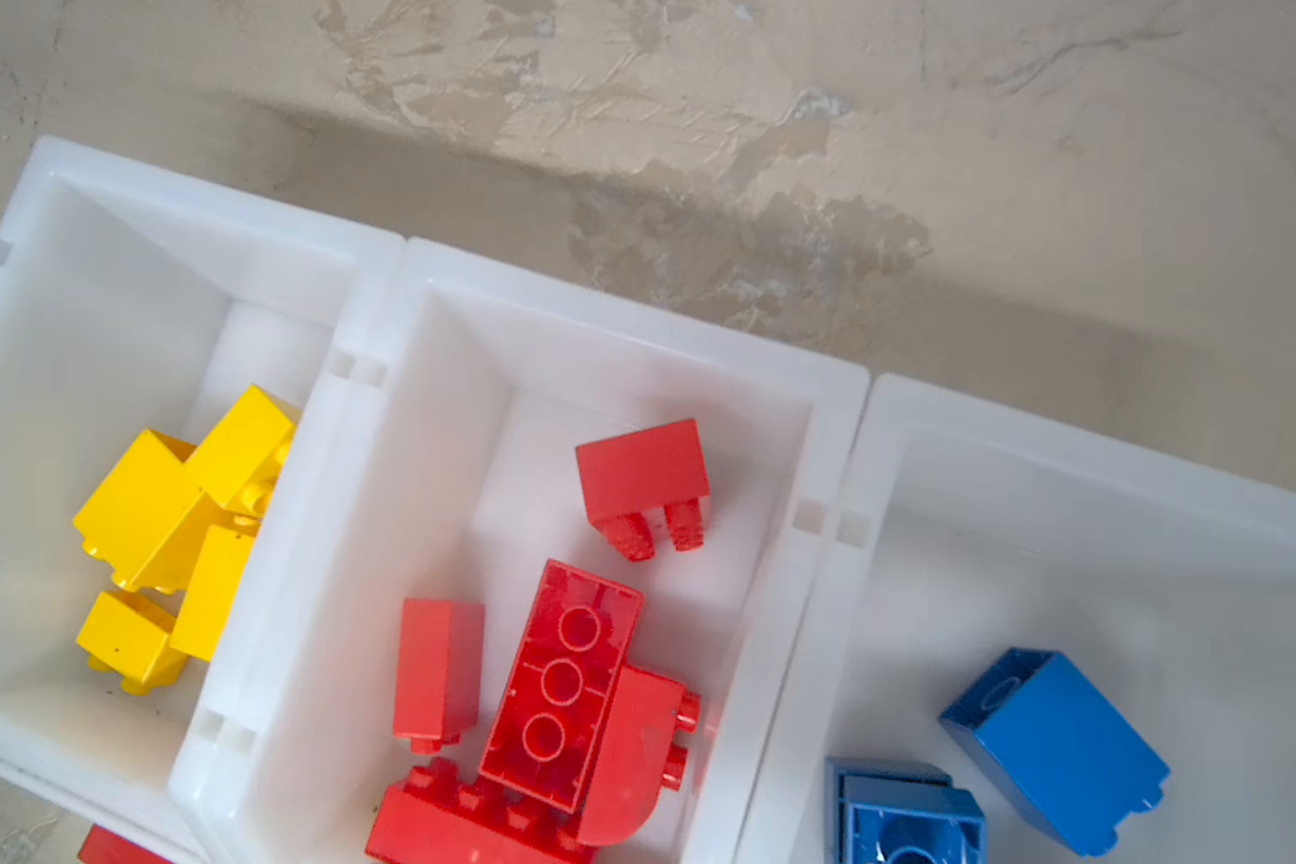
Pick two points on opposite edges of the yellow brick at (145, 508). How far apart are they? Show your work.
Physical size ≈ 3.8 cm
Endpoints: (105, 477), (198, 549)
Size in the image = √((198 - 105)² + (549 - 477)²) = 118 px
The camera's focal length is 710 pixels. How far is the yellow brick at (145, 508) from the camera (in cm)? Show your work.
Depth = focal length · physical size / size in the image = 710 · 3.8 / 118 = 22.9 cm
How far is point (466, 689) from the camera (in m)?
0.229
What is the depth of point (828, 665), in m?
0.155
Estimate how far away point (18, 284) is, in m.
0.202
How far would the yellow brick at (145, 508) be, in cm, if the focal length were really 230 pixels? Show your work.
Depth = focal length · physical size / size in the image = 230 · 3.8 / 118 = 7.4 cm
